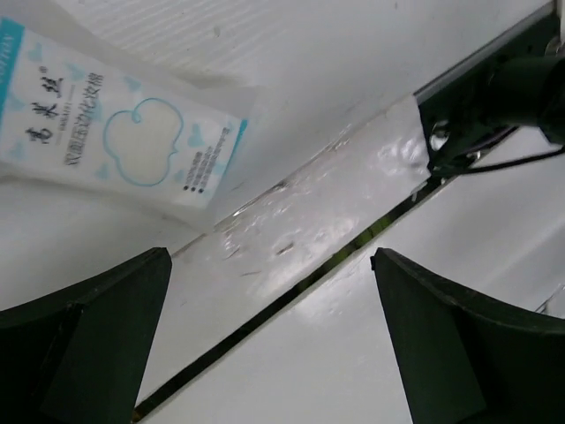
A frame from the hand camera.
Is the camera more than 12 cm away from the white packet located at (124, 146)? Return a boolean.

True

